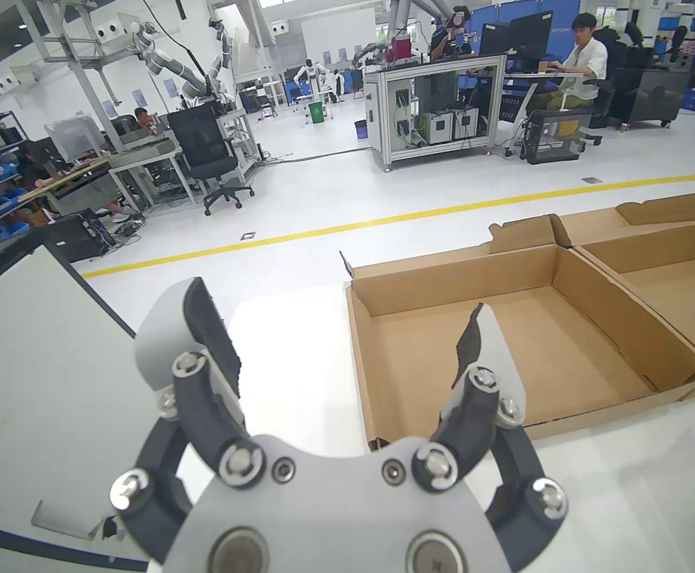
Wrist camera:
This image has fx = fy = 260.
Seen from the camera, the spot at pixel [527, 46] lies at a depth of 7.2 ft.
In terms of distance to the camera, between the spot at pixel [557, 33] and the spot at pixel [238, 440] the larger belongs to the spot at pixel [557, 33].
The spot at pixel [326, 84] appears at a camera distance of 18.6 ft.
From the camera, the spot at pixel [258, 158] is more distant than the spot at pixel [175, 211] by 2.2 ft.
The camera depth at the spot at pixel [429, 387] is 1.0 ft.
